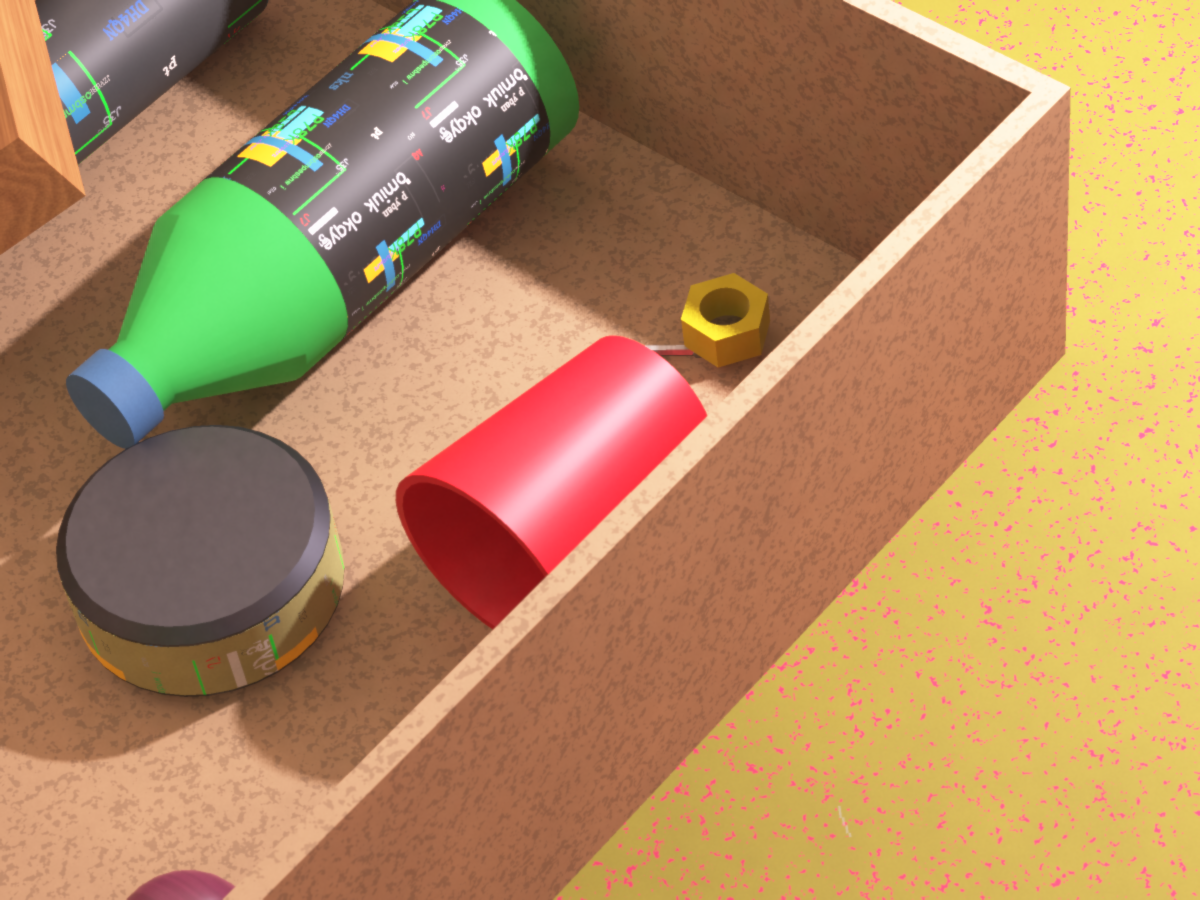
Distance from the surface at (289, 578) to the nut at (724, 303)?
181 mm
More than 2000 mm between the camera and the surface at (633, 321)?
nope
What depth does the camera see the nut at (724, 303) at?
1035 mm
